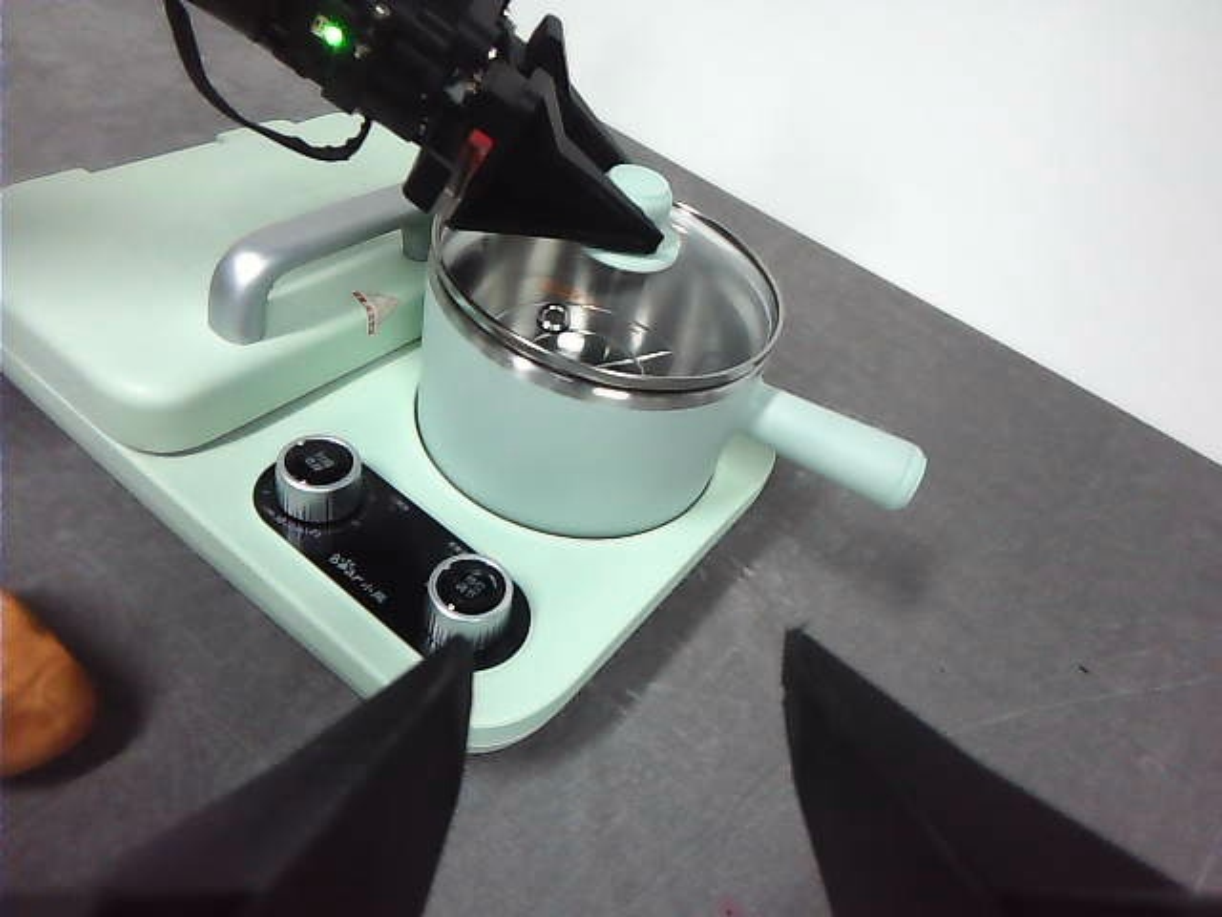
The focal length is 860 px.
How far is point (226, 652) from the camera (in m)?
0.369
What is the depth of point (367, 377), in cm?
42.4
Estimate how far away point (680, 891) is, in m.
0.344
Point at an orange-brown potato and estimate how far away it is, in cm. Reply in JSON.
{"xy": [48, 702], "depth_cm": 30.3}
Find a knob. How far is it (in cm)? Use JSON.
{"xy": [319, 486], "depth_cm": 34.6}
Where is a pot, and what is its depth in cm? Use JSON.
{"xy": [592, 377], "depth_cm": 32.6}
